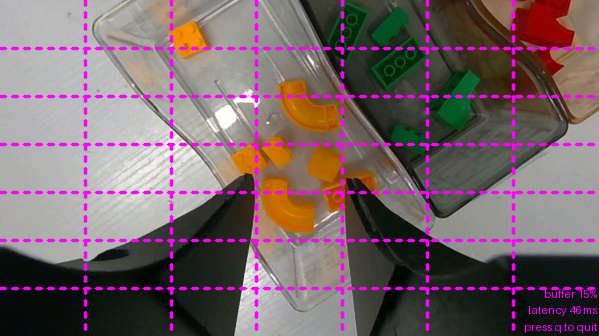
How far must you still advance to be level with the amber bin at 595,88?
approximately 68 mm
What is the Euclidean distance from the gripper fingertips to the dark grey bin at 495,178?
approximately 101 mm
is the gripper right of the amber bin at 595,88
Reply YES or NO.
NO
